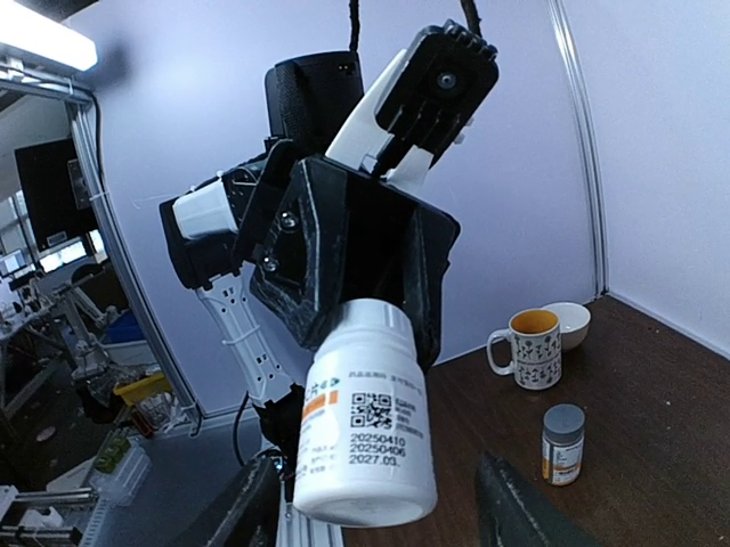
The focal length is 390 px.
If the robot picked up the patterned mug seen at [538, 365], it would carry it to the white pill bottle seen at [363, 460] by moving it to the left in the frame.
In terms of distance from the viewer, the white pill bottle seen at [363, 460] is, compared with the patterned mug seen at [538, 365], closer.
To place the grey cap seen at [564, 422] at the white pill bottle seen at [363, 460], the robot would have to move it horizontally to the left in the image.
